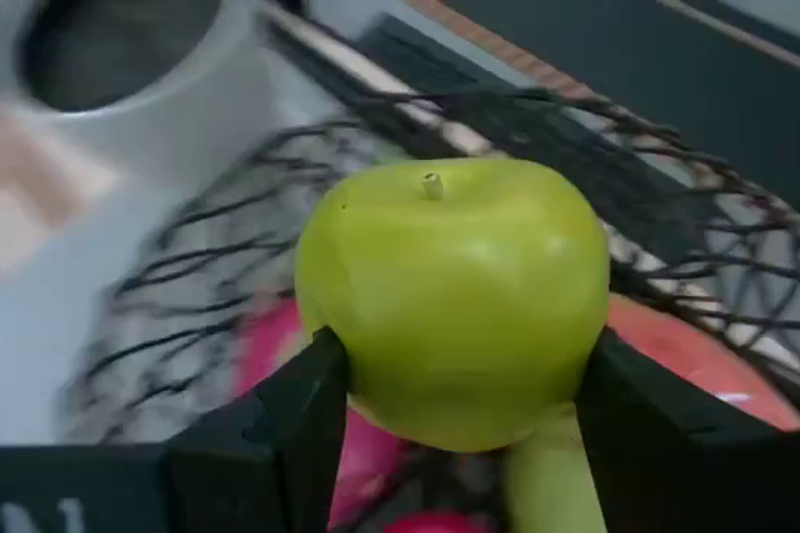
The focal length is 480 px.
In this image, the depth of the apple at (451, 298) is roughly 0.083 m.
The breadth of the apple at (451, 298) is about 0.062 m.
